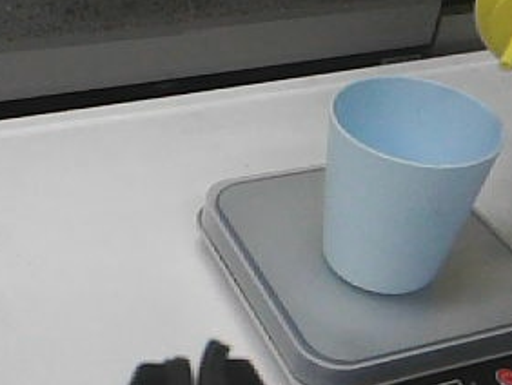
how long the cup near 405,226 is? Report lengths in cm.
10.0 centimetres

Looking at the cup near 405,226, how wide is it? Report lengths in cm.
6.7 centimetres

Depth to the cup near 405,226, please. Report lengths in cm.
38.7 centimetres

